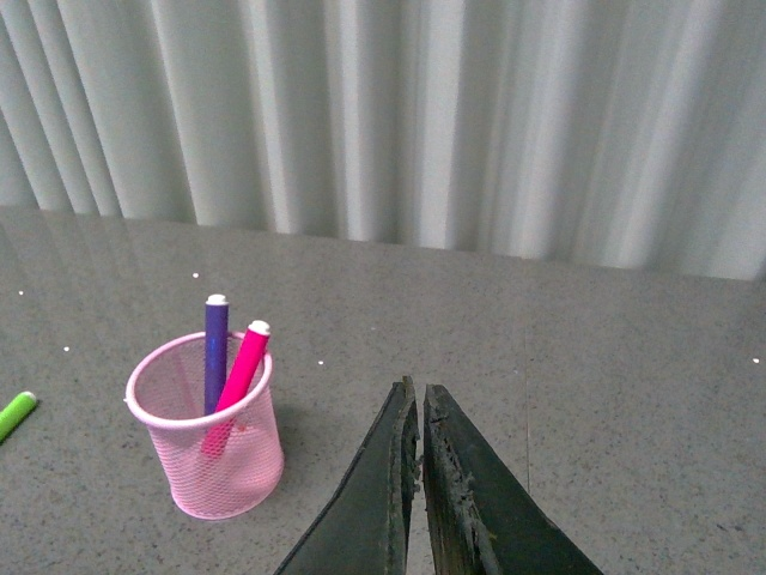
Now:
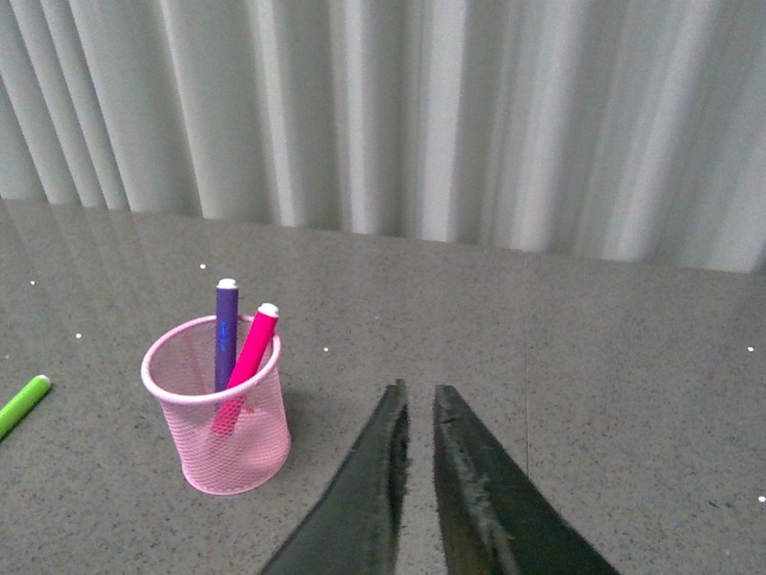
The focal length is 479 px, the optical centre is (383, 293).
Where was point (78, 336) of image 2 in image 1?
[66, 349]
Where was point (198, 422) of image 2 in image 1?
[185, 446]
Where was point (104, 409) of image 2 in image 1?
[91, 426]
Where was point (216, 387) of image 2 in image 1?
[205, 409]
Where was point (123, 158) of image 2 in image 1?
[115, 164]
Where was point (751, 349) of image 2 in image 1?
[756, 360]
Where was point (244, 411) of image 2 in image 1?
[237, 430]
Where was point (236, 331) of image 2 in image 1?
[226, 348]
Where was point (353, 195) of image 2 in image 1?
[349, 201]
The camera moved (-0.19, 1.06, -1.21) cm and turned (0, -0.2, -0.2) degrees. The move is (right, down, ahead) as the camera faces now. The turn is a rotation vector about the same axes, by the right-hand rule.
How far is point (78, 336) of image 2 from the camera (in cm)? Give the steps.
Same point in image 1: (66, 349)
Lens distortion: small
Without the rotation = (66, 349) rotated by (0, 0.2, 0.2) degrees = (68, 348)
Parallax in y = 348 - 336 = 12 px
Pixels from centre = 348 - 293 = 55 px
Depth = (focal length · move down - pixels from centre · move ahead) / parallax = (479 · 1.06 - 55 · (-1.21)) / 12 = (507.74 - (-66.55)) / 12 = 574.29 / 12 = 47.9 cm
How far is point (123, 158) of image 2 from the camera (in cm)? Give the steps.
Same point in image 1: (115, 164)
Lens distortion: small
Without the rotation = (115, 164) rotated by (0, 0.2, 0.2) degrees = (118, 163)
Parallax in x = 118 - 123 = -5 px, too small to triangulate
Depth by eye ≈ 72.3 cm
